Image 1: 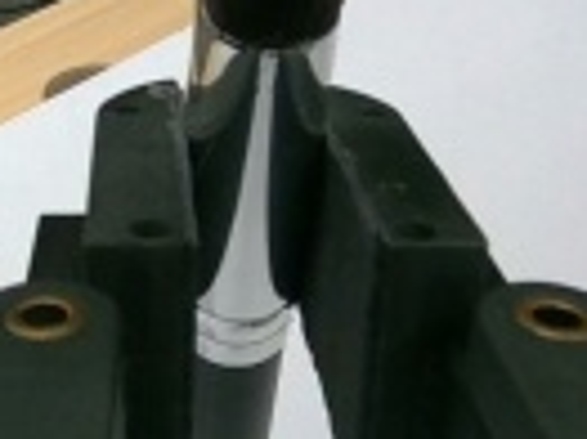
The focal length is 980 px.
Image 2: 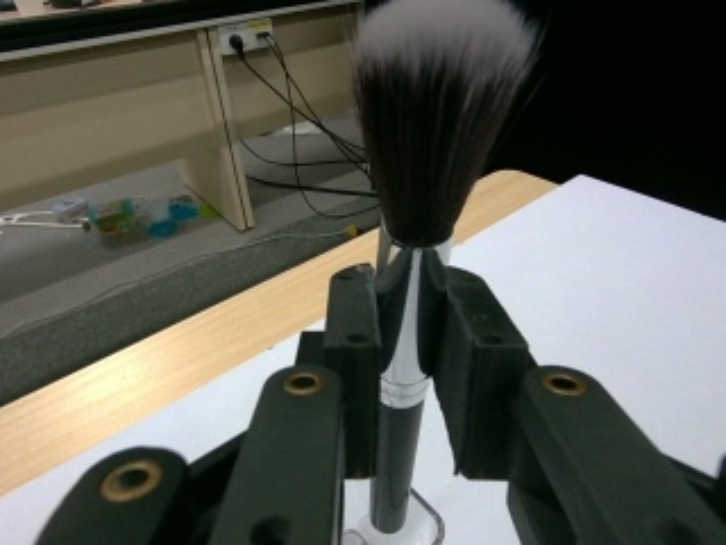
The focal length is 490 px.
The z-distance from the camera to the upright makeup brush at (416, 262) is 3.6 inches.
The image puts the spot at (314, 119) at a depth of 67.8 inches.
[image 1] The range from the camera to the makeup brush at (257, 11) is 3.4 inches.
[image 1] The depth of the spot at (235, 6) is 3.4 inches.
